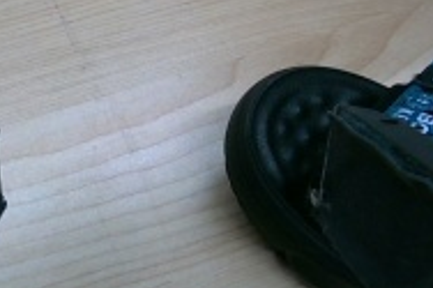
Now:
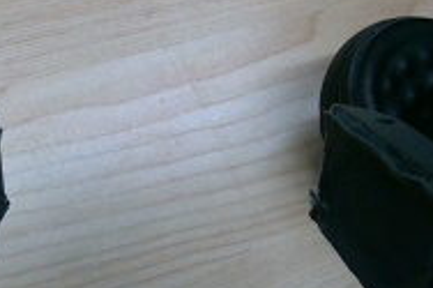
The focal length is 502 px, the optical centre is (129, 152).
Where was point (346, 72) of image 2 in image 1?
[243, 119]
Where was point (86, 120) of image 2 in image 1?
[25, 169]
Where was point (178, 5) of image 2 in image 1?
[111, 59]
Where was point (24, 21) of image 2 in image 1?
out of view
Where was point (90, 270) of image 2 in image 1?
out of view
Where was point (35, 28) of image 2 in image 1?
out of view
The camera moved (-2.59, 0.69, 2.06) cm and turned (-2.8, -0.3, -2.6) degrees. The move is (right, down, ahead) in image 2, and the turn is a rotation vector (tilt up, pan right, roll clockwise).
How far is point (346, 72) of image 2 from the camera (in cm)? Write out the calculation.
Match in image 1: (243, 119)
Lens distortion: small
Without the rotation = (243, 119) rotated by (2.8, 0.3, 2.6) degrees = (248, 100)
Shift in x = 248 − 346 = -98 px
Pixels from centre = 248 − 129 = 119 px
Depth = (focal length × move right − pixels from centre × move ahead) / shift = (502 × (-2.59) − 119 × 2.06) / (-98) = (-1300.18 − 245.14) / (-98) = -1545.32 / (-98) = 15.8 cm
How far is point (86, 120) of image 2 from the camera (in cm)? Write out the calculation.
Match in image 1: (25, 169)
Lens distortion: small
Without the rotation = (25, 169) rotated by (2.8, 0.3, 2.6) degrees = (28, 140)
Shift in x = 28 − 86 = -58 px
Pixels from centre = 28 − 129 = -101 px
Depth = (focal length × move right − pixels from centre × move ahead) / shift = (502 × (-2.59) − (-101) × 2.06) / (-58) = (-1300.18 − (-208.06)) / (-58) = -1092.12 / (-58) = 18.8 cm
